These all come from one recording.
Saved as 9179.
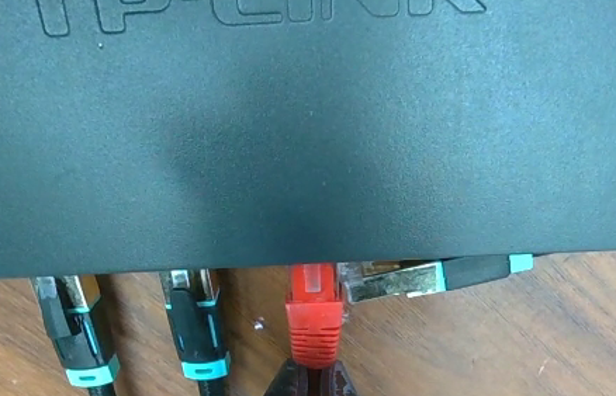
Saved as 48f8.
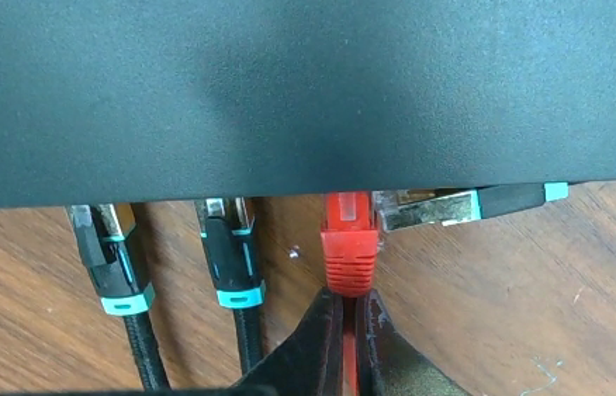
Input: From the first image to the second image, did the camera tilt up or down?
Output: Down
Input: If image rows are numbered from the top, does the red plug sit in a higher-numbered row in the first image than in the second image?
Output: Yes
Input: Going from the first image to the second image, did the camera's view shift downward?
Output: Yes
